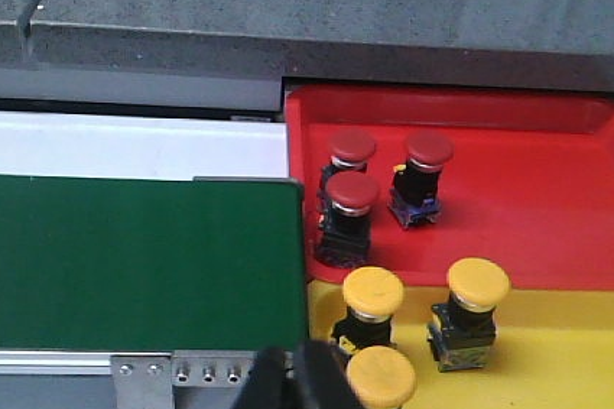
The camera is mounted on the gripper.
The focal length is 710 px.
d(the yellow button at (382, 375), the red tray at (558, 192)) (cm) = 31.9
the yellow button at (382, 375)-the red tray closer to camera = yellow button
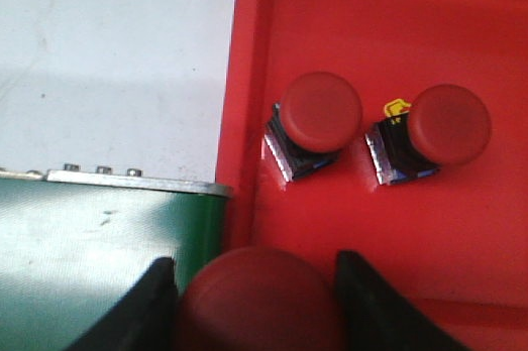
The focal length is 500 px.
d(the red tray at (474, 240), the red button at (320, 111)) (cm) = 13.6
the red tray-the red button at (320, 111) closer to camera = red button
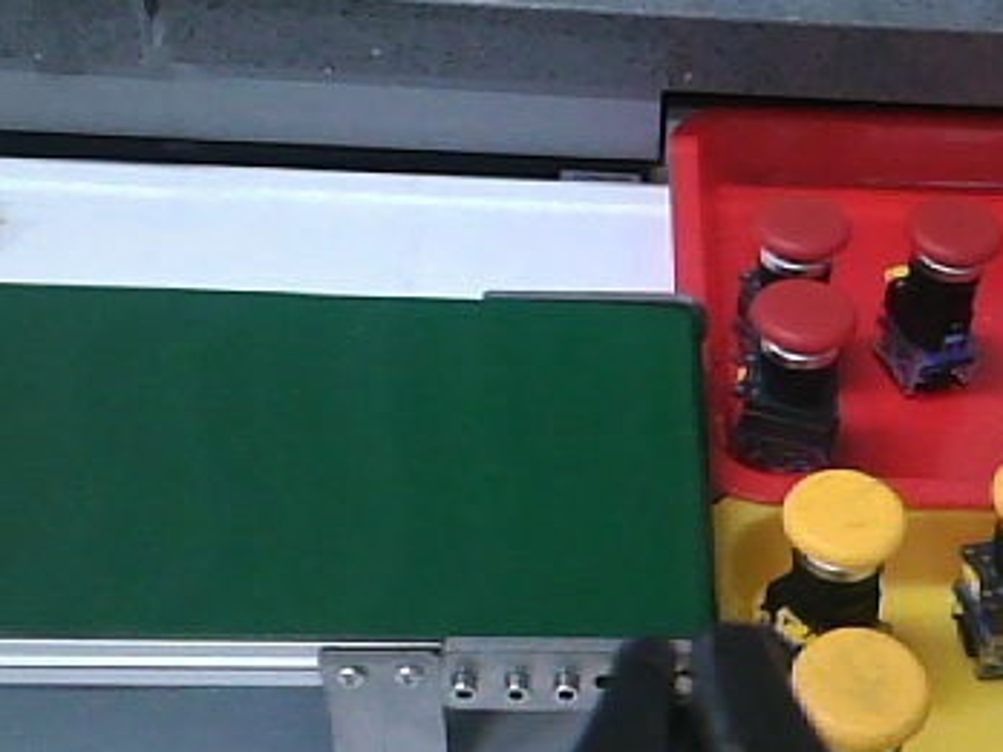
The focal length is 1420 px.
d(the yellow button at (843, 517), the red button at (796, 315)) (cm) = 9.3
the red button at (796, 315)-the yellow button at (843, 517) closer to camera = yellow button
